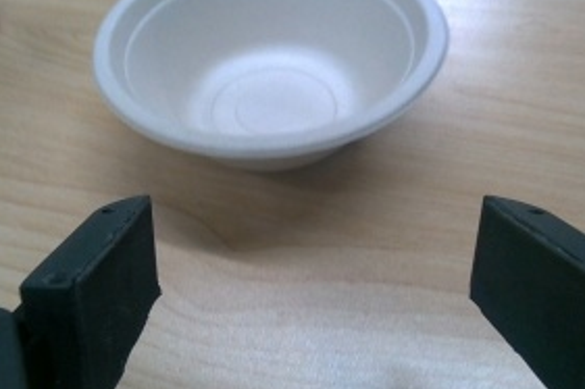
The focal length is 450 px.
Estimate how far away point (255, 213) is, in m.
0.176
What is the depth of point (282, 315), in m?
0.152
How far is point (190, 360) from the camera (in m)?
0.145
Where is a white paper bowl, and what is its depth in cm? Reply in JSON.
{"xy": [269, 48], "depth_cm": 22.6}
